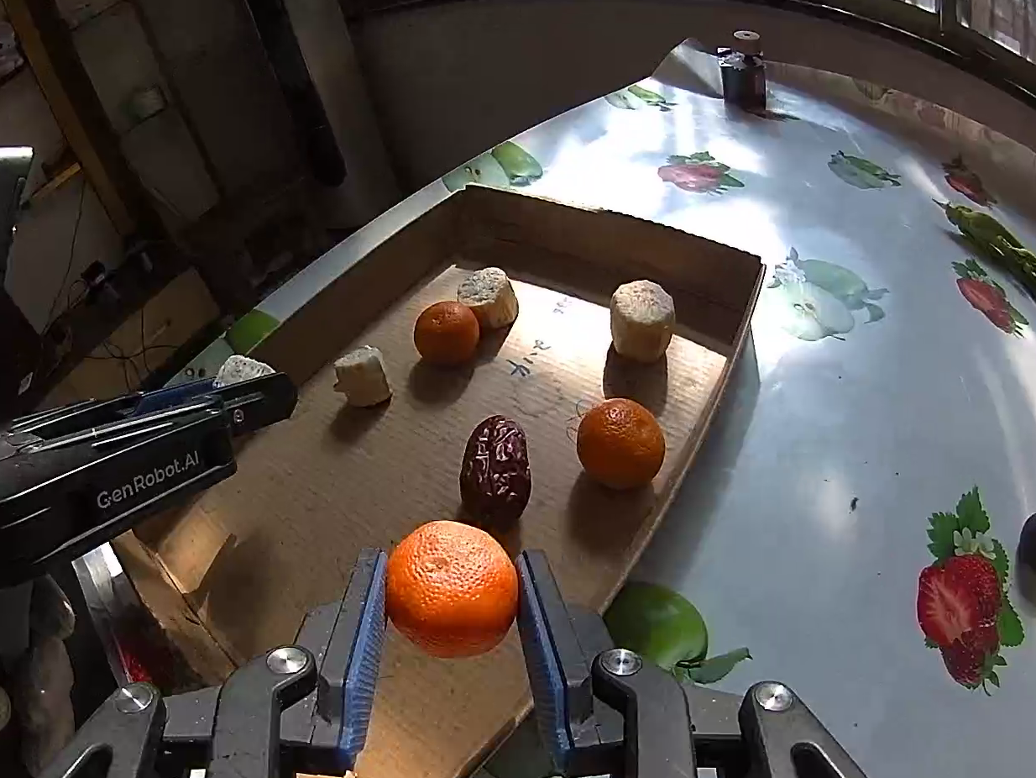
**Teleop here, how wide is the date @ x=494, y=475 so I can set the jaws, in cm?**
roughly 2.6cm

**Before I go further, how long is the date @ x=494, y=475, in cm?**
roughly 4.4cm

**Estimate the camera's range to the date @ x=494, y=475. Use cm.**
roughly 18.9cm

